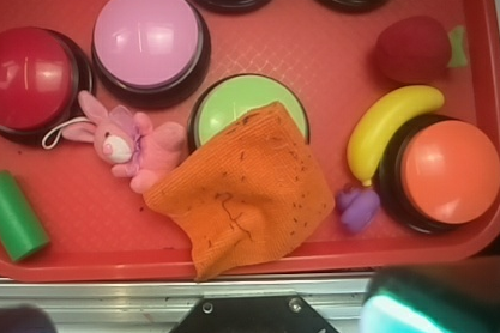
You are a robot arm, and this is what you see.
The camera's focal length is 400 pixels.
After rotating the photo 90 degrees counterclockwise, is the pink bunny higher or lower than the yellow banana? Lower.
When the pink bunny is spotted after the yellow banana during a straight side-to-side glance across the photo, toward which side, left or right, is the glance moving? Left.
Would light from a torch held at the larger red button @ (23, 78) have to travel left or right across the picture to reach the orange button @ (449, 171)? Right.
After swapping the positions of the red ball-like toy and the green cylinder @ (11, 215) in an editor, which side of the red ball-like toy is the green cylinder @ (11, 215) on, left or right? Right.
Suppose another picture is butted against this photo's right edge. Is the larger red button @ (23, 78) nearer that shared border than the opposite edge? No.
